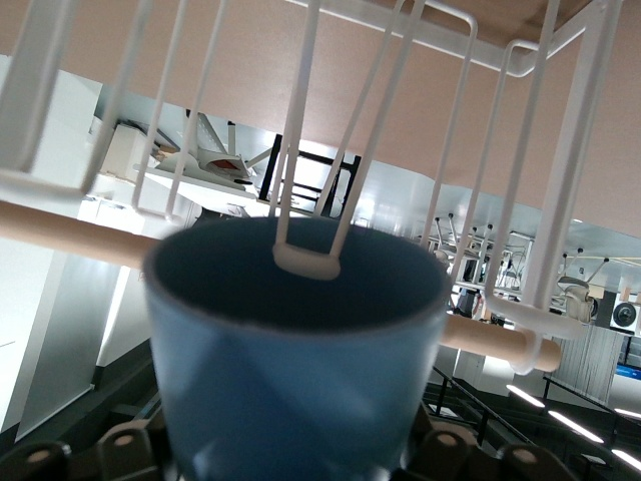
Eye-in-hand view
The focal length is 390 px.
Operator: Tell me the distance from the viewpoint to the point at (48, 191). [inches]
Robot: Around 6.0 inches.
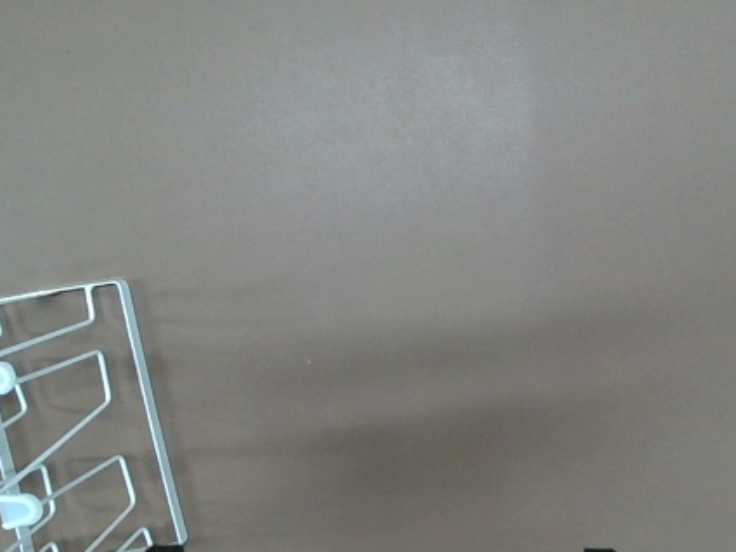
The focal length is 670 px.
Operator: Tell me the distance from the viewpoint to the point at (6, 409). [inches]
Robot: Around 22.1 inches.
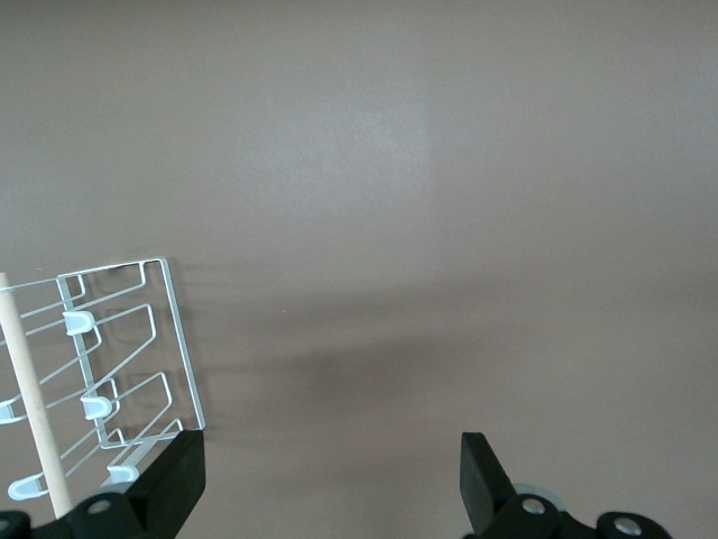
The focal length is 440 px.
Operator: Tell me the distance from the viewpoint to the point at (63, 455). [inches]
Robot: Around 21.8 inches.
